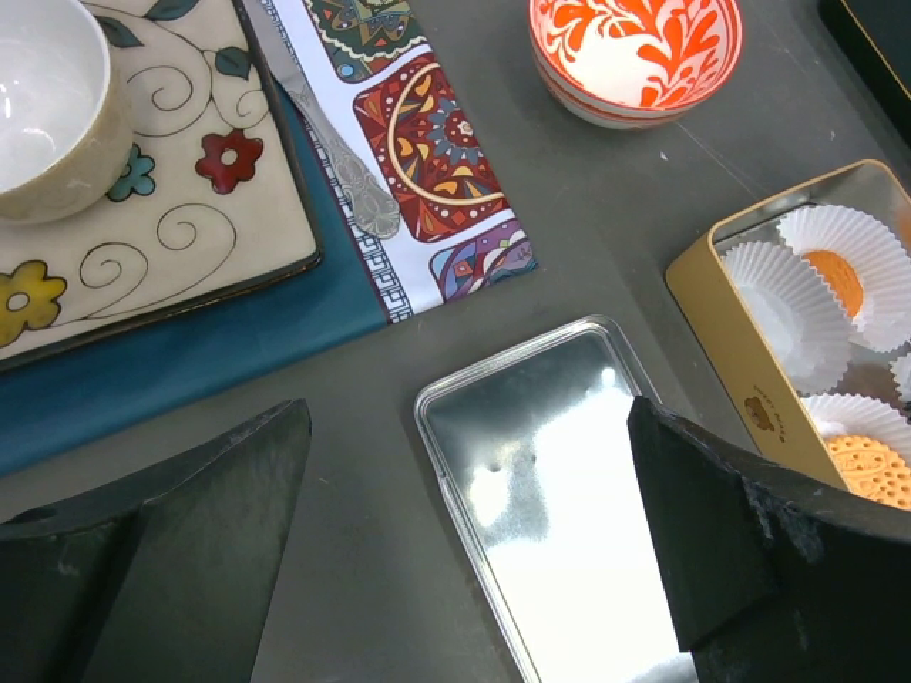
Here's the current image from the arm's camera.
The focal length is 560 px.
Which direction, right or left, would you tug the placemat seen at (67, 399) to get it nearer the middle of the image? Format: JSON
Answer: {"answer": "right"}
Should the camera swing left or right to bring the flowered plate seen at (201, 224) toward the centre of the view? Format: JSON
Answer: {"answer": "left"}
